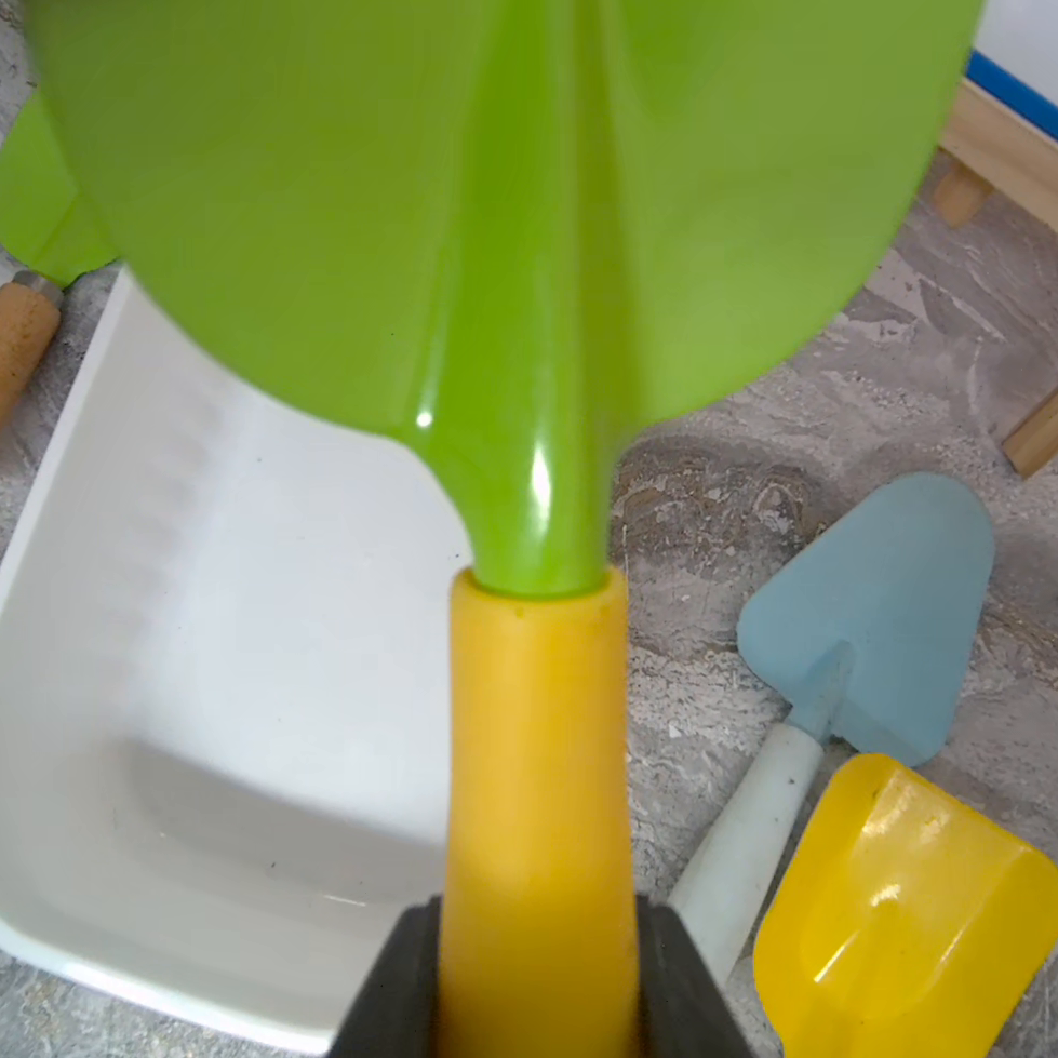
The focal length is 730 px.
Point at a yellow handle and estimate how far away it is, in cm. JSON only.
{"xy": [538, 1056], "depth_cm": 6.2}
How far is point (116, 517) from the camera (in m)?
0.242
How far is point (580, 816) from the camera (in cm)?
6.7
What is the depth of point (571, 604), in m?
0.067
